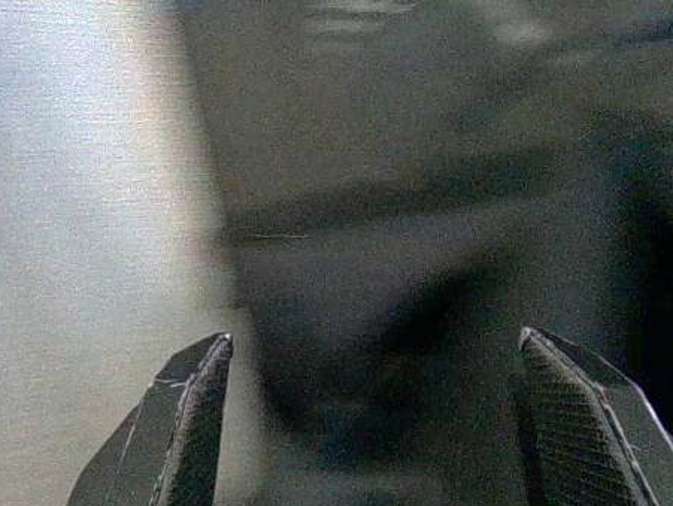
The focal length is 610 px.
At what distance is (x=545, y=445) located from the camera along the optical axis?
0.331 ft

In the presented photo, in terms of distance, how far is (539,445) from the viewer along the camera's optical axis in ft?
0.344

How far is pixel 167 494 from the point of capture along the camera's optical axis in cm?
7.2

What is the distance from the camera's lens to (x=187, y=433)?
0.079 m

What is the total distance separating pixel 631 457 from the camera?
0.076 m

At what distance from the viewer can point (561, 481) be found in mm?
92

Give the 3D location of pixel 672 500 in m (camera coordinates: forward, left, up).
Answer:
(0.071, -0.038, -0.028)

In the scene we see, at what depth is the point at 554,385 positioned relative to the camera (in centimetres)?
9.7

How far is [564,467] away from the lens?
0.091 m

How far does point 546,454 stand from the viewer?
0.100 m
